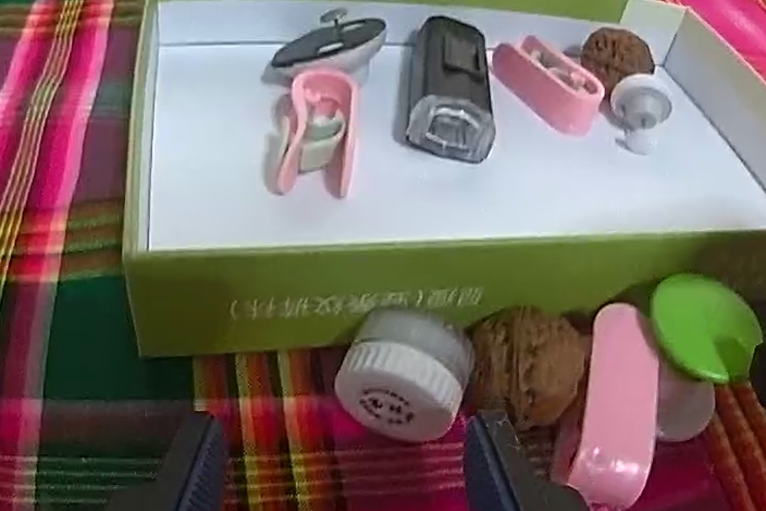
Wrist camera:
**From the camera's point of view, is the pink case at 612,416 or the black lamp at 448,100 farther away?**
The black lamp lies farther out.

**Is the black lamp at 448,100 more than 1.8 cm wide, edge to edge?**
yes

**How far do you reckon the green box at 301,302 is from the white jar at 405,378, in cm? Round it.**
approx 3 cm

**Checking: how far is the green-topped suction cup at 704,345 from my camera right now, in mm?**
I'd estimate 141 mm.

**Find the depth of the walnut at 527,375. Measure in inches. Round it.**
About 6 in from the camera.

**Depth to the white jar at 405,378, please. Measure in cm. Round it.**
I'd say 13 cm.

